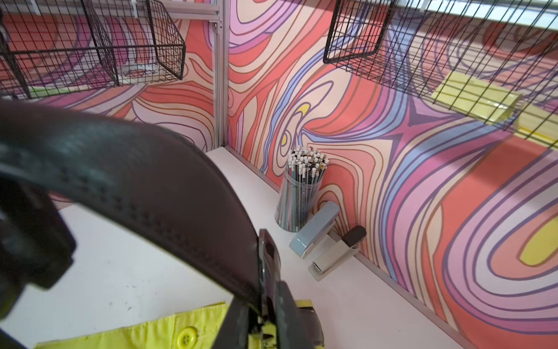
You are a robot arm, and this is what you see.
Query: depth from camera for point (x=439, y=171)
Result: Point (x=439, y=171) lies at roughly 393 millimetres from the camera.
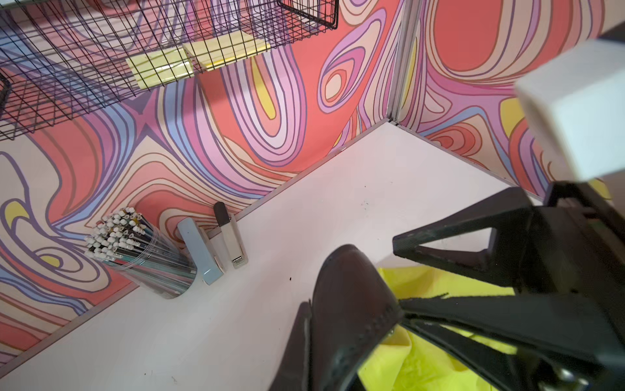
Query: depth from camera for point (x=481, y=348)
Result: Point (x=481, y=348) lies at roughly 113 millimetres from the camera.
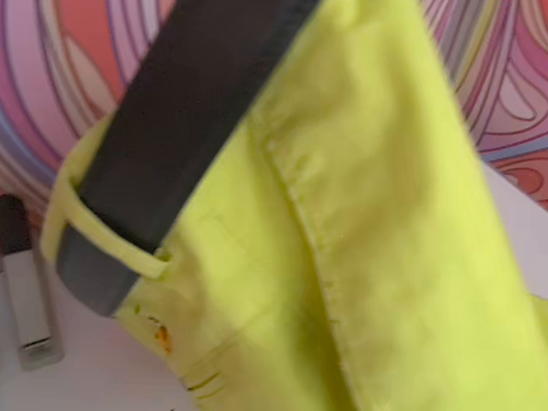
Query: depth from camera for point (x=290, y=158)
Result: Point (x=290, y=158) lies at roughly 163 millimetres from the camera.
